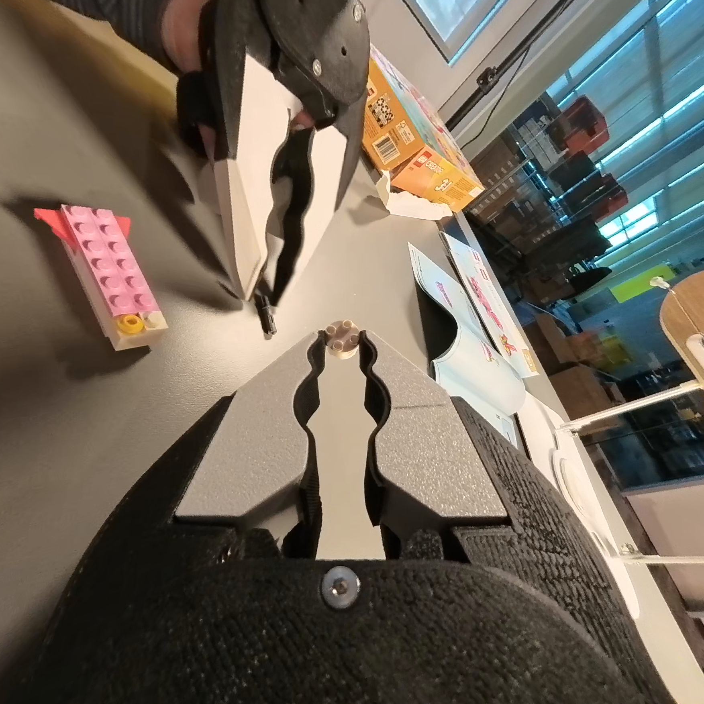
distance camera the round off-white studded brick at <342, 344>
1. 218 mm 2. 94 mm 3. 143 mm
3
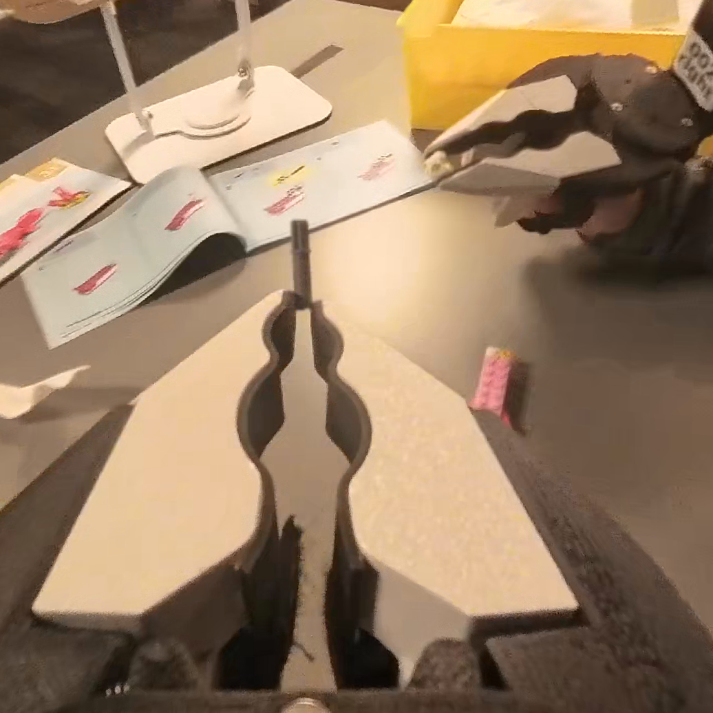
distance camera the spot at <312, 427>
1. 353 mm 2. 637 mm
1
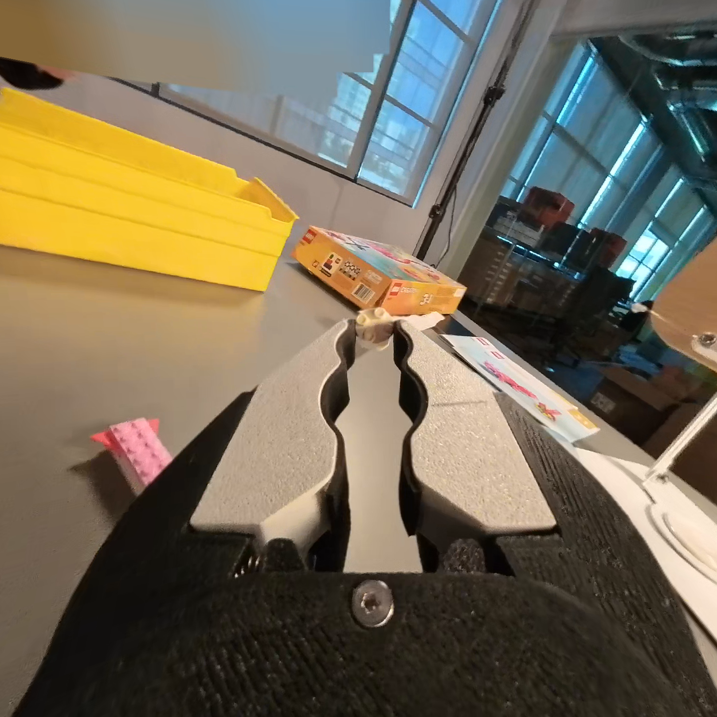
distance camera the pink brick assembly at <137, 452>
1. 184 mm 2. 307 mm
1
